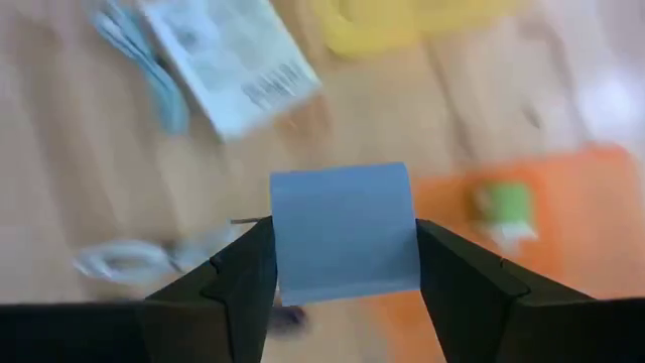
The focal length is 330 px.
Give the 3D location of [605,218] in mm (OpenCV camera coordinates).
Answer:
(247, 32, 285)

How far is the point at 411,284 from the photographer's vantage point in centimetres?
9.6

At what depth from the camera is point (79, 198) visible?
0.768 ft

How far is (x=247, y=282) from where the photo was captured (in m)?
0.07

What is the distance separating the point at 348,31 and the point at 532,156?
18.7 centimetres

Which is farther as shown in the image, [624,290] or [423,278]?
[624,290]

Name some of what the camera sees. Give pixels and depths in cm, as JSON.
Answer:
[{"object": "pale blue block", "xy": [344, 234], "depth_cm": 9.7}]

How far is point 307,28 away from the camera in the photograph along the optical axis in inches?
10.14

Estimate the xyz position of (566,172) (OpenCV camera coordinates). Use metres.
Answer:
(0.211, -0.008, 0.282)

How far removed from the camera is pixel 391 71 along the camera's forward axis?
0.26 metres

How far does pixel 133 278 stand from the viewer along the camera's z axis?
23.2cm

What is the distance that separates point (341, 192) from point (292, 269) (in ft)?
0.09

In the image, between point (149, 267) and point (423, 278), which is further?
point (149, 267)

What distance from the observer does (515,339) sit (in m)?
0.06

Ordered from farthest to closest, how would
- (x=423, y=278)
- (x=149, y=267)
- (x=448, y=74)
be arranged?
(x=448, y=74) > (x=149, y=267) > (x=423, y=278)

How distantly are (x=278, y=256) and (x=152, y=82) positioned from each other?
20.0 centimetres

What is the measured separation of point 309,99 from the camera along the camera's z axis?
0.835ft

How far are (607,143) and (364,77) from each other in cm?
22.7
